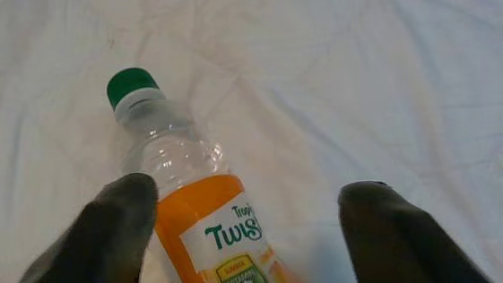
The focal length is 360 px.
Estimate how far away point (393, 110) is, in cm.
22.6
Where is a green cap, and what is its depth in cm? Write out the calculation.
Pixel: (127, 81)
Edges: (106, 94), (150, 76)
Size in pixels = √((150 - 106)² + (94 - 76)²) = 48 px
Real size ≈ 2.8 cm
Depth = focal length · real size / size in pixels = 360 · 2.8 / 48 = 21.0 cm
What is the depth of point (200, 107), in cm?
25.5
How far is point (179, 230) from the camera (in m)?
0.158
